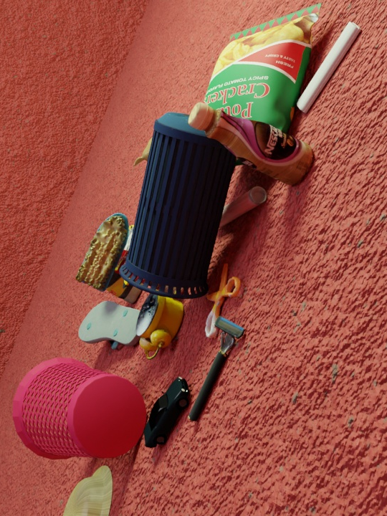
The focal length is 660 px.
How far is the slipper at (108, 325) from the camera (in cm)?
136.2
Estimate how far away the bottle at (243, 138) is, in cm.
85.1
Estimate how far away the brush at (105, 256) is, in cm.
112.0
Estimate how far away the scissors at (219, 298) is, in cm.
94.5
